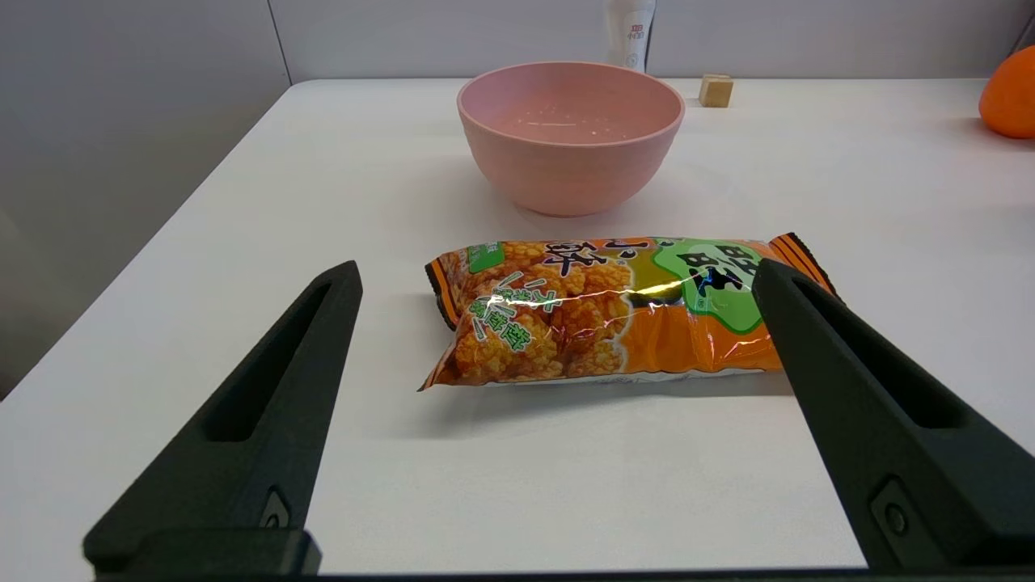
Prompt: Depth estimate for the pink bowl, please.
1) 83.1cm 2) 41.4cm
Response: 2

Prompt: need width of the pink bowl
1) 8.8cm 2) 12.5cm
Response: 2

